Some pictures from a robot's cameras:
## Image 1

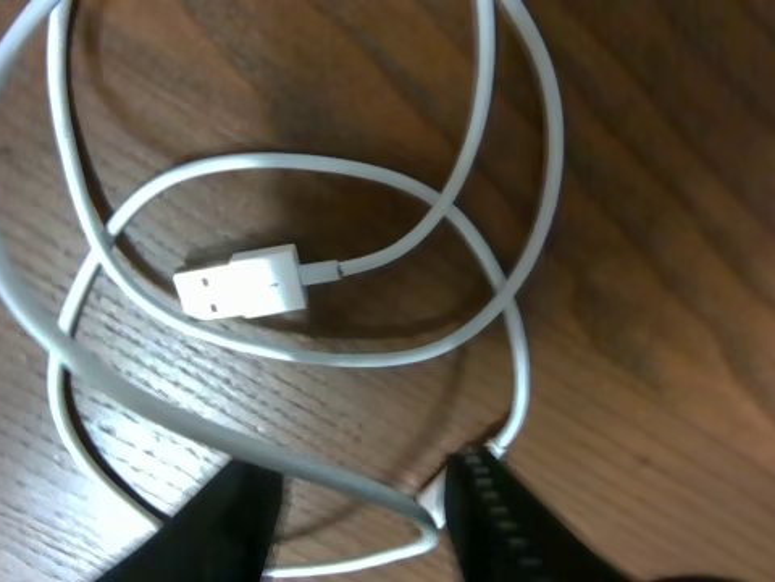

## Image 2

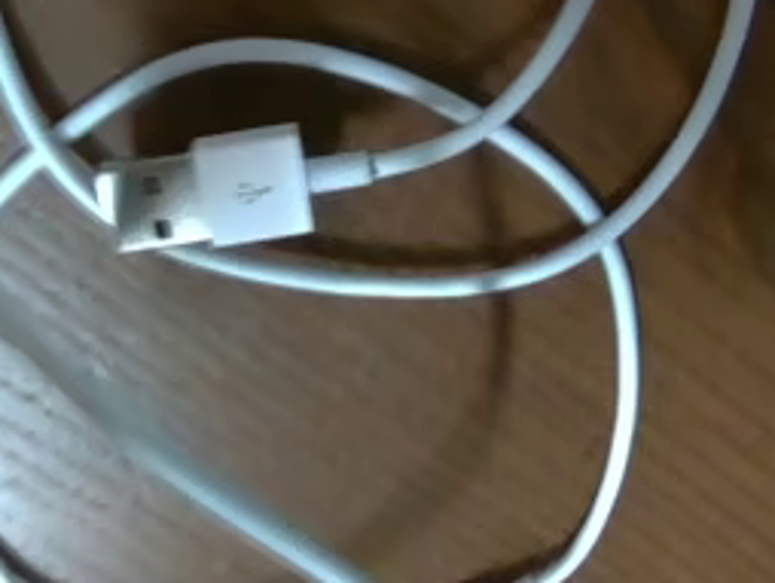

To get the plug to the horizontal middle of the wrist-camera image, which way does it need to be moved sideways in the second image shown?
Right.
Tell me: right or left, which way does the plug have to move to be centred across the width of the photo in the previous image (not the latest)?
Right.
